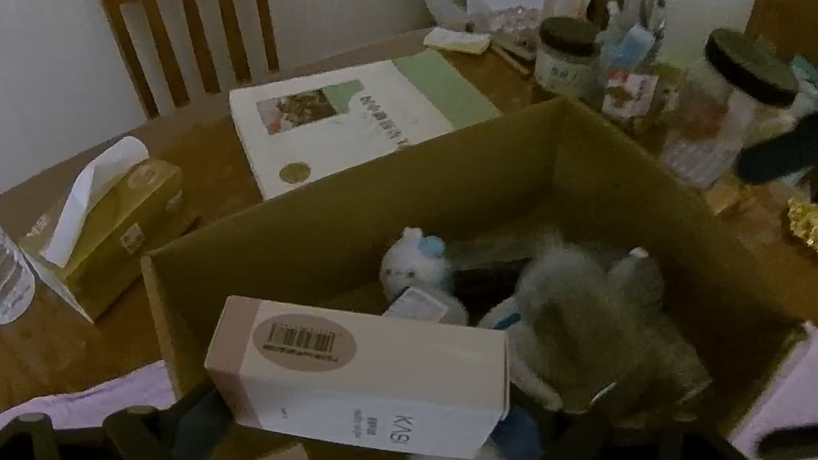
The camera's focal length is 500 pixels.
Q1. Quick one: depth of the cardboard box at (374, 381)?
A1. 12.3 cm.

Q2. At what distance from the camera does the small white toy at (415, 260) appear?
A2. 29.8 cm.

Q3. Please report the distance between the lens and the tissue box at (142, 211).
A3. 35.2 cm.

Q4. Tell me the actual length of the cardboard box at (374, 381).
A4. 7.9 cm.

